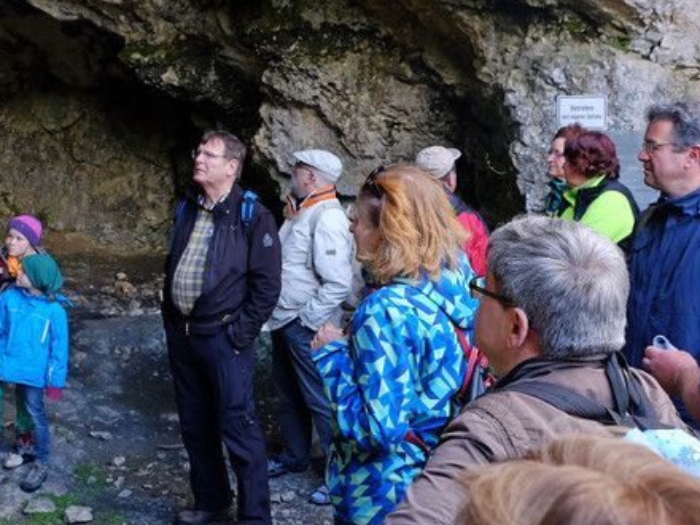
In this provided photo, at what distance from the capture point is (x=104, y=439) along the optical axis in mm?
5916

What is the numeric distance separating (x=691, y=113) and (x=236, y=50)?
6178 mm

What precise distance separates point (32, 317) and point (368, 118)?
3884 millimetres

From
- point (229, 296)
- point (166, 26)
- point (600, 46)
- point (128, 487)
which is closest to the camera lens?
point (229, 296)

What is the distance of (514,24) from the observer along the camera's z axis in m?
7.25

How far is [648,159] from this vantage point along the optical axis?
11.2 feet

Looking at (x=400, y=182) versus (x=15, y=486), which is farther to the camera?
(x=15, y=486)

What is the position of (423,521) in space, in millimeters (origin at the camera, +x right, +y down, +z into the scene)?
(122, 430, 1637)

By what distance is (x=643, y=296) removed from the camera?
3.37 m

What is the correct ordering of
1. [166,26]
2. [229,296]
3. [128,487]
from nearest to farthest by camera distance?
[229,296], [128,487], [166,26]

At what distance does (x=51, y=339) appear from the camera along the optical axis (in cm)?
520

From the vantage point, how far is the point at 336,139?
8.38m

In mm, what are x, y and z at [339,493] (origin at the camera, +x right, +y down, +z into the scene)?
(-30, 628, 2653)

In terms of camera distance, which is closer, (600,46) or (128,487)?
(128,487)

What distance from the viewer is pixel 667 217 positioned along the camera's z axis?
3407mm

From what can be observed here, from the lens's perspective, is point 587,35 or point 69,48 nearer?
point 587,35

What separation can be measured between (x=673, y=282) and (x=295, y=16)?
5691 mm

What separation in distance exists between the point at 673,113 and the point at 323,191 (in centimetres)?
245

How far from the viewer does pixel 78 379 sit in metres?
6.68

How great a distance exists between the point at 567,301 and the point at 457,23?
5864 millimetres

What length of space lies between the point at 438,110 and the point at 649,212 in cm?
487

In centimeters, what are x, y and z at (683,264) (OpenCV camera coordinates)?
(109, 1, 326)

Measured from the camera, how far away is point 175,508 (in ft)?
16.9
